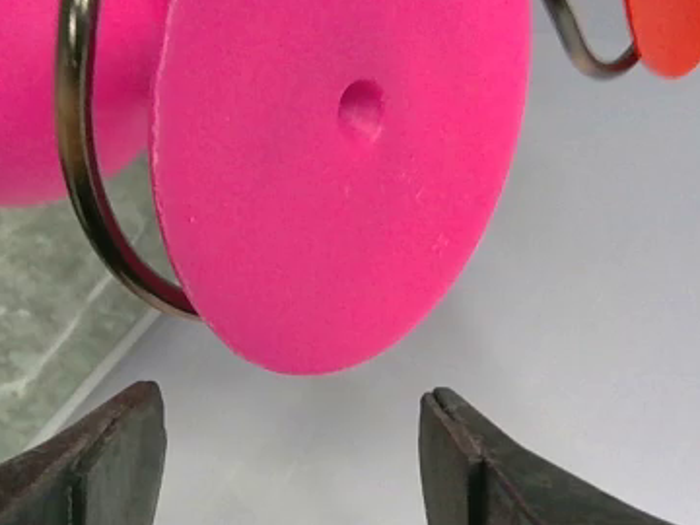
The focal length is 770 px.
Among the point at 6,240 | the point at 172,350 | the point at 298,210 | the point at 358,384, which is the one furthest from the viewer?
the point at 172,350

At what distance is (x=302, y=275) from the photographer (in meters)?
0.104

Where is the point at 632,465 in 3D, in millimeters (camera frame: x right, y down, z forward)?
(141, 102, 381)

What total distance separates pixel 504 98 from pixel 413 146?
21 mm

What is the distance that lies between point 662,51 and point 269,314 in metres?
0.114

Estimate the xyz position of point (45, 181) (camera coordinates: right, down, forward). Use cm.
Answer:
(-6.6, -1.8, 16.5)

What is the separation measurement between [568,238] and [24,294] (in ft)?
1.095

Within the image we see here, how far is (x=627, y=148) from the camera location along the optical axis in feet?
1.707

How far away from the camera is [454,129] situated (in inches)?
4.79

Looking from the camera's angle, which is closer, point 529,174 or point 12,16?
point 12,16

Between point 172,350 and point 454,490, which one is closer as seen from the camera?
point 454,490

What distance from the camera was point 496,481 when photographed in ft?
0.304

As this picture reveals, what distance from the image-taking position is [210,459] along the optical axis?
468 millimetres

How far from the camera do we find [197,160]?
0.277ft

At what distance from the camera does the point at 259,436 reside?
18.41 inches

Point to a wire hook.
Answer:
[84, 135]

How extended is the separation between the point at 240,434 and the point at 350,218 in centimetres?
38.7

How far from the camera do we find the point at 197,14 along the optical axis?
7.9 cm
